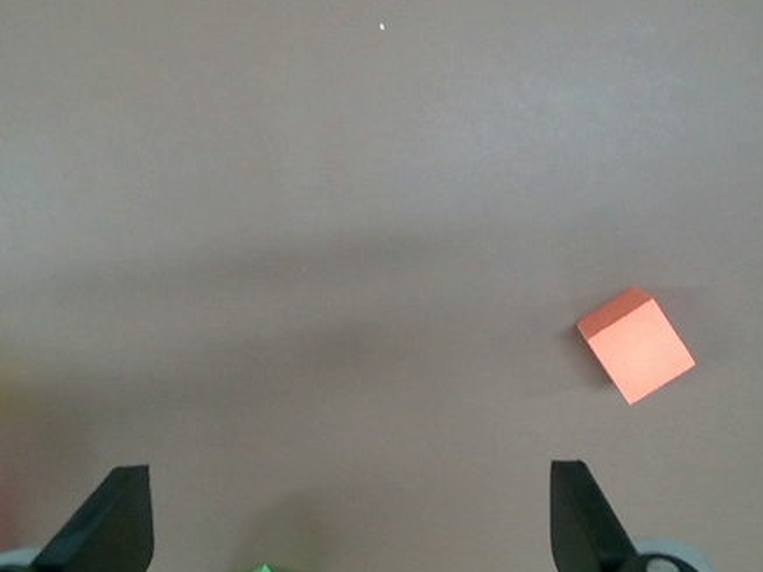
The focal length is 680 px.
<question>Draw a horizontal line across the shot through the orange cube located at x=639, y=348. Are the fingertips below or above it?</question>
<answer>below</answer>
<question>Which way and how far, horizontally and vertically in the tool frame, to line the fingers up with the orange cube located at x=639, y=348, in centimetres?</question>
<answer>right: 20.3 cm and down: 7.5 cm</answer>
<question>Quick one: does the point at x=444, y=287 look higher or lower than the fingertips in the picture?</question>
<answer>higher</answer>
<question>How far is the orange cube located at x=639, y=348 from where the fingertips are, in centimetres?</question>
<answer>41.4 cm</answer>
